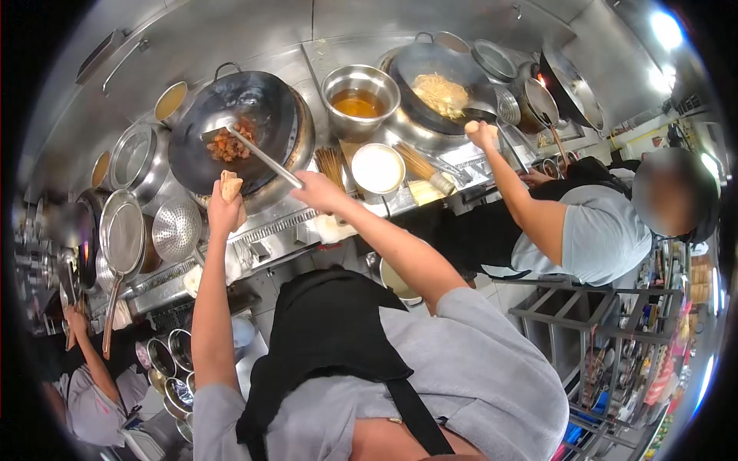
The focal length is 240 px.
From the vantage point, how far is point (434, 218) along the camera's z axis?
1730 mm

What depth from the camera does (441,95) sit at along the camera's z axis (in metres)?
0.779

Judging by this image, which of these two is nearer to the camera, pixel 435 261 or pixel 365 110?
pixel 435 261

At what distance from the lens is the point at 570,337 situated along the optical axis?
141.6 cm

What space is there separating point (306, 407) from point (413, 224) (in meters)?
1.498

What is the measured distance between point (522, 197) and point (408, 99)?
55.0cm

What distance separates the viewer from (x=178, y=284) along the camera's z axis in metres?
0.634

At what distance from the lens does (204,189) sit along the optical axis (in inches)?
22.77

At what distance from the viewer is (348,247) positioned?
1.553 m

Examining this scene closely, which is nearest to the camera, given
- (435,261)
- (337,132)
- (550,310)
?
(435,261)

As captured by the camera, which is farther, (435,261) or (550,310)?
(550,310)

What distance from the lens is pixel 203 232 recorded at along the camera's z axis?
652 millimetres

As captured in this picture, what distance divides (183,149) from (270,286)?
1.078m

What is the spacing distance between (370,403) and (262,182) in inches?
26.98

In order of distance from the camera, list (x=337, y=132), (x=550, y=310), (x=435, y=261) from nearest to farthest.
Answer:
(x=435, y=261), (x=337, y=132), (x=550, y=310)

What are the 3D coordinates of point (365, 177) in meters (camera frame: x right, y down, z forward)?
(-0.031, -0.190, 0.757)

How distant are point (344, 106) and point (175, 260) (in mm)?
840

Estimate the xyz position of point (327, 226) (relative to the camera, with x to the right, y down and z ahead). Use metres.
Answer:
(-0.151, -0.031, 0.742)

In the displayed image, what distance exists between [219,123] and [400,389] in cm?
70.6

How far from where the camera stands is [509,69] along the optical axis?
0.957 meters

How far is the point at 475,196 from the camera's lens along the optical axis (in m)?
1.652

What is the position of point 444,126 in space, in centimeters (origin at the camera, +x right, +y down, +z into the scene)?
(26.4, -41.7, 80.9)
